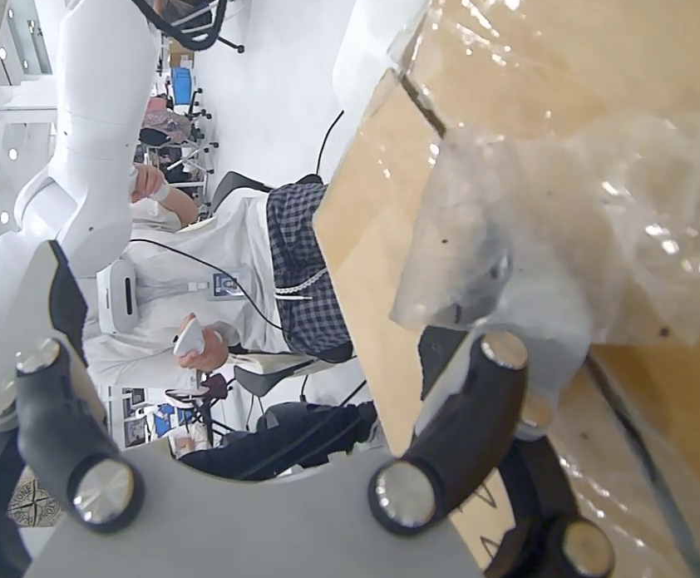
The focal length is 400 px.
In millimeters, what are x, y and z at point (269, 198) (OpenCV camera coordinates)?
(-190, -205, 894)

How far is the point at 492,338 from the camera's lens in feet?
0.282

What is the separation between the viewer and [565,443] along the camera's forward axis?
4.50 inches

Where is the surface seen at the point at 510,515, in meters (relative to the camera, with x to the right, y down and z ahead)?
(0.047, 0.068, 0.138)

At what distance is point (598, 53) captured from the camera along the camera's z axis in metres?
0.079

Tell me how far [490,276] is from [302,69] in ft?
6.508

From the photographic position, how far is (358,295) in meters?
0.197

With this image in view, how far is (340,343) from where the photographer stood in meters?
0.906

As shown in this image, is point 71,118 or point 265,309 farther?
point 265,309

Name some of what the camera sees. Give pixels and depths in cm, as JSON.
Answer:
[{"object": "box", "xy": [667, 2], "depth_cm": 6.6}]

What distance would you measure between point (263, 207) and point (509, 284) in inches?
34.14

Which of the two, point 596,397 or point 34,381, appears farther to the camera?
point 596,397

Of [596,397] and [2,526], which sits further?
[596,397]

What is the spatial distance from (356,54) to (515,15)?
40.0cm

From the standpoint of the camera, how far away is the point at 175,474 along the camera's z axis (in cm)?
6.1

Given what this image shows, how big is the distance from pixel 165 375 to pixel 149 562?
1006mm

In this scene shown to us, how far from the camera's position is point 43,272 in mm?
88

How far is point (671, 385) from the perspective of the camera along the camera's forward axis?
88 millimetres
